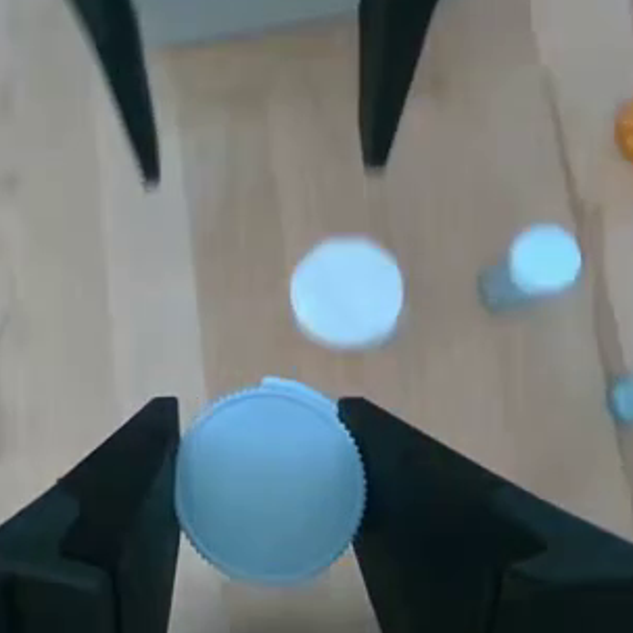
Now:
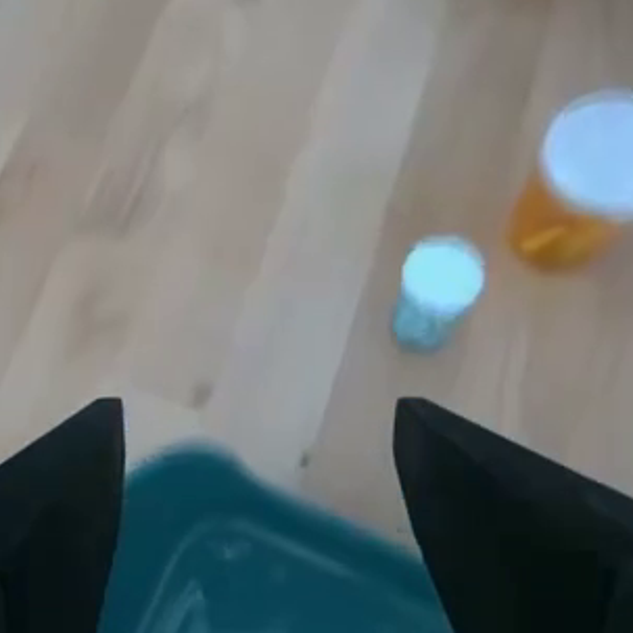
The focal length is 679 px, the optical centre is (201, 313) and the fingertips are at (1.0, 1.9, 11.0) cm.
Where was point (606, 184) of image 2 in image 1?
[353, 320]
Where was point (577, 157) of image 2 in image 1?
[323, 307]
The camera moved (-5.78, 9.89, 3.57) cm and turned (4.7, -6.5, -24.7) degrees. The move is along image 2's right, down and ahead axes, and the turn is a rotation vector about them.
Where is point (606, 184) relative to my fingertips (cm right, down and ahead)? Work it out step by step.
In image 1: (353, 320)
Lens distortion: small
Corrected for the turn = (353, 320) rotated by (-4.7, 6.5, 24.7) degrees = (406, 458)
Disparity in y = 458 - 184 = 274 px
Pixels from centre = 458 - 313 = 145 px
Depth = (focal length * move down - pixels from centre * move ahead) / disparity = (679 * 9.89 - 145 * 3.57) / 274 = (6715.31 - 517.65) / 274 = 6197.66 / 274 = 22.6 cm
Right of the camera = (x - centre x) * depth / focal length = (606 - 201) * 22.6 / 679 = 13.5 cm
Down from the camera = (y - centre y) * depth / focal length = (184 - 313) * 22.6 / 679 = -4.3 cm
From the fingertips = (right, down, depth) - fingertips = (13.5, -4.3, 22.6) - (1.0, 1.9, 11.0) = (12.5, -6.2, 11.6) cm
Between the fingers? no
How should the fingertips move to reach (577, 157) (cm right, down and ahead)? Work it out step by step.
In image 1: (323, 307)
Lens distortion: small
Corrected for the turn = (323, 307) rotated by (-4.7, 6.5, 24.7) degrees = (382, 432)
Disparity in y = 432 - 157 = 275 px
Pixels from centre = 432 - 313 = 119 px
Depth = (focal length * move down - pixels from centre * move ahead) / disparity = (679 * 9.89 - 119 * 3.57) / 275 = (6715.31 - 424.83) / 275 = 6290.48 / 275 = 22.9 cm
Right of the camera = (x - centre x) * depth / focal length = (577 - 201) * 22.9 / 679 = 12.7 cm
Down from the camera = (y - centre y) * depth / focal length = (157 - 313) * 22.9 / 679 = -5.3 cm
From the fingertips = (right, down, depth) - fingertips = (12.7, -5.3, 22.9) - (1.0, 1.9, 11.0) = (11.7, -7.2, 11.9) cm
Between the fingers? no
